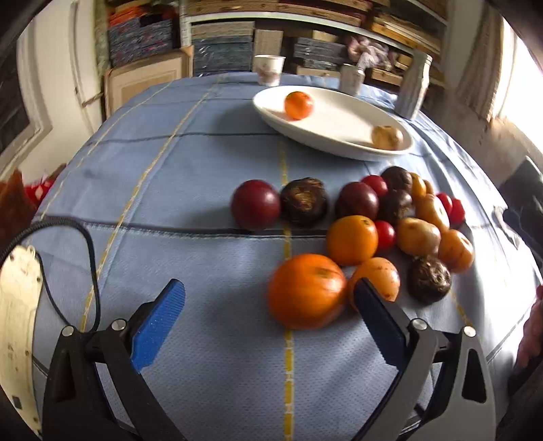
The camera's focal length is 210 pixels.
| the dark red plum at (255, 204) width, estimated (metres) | 0.037 |
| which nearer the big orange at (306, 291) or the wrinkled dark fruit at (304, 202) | big orange |
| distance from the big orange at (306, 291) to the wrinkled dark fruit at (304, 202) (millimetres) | 82 |
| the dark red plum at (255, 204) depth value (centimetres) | 14.7 |
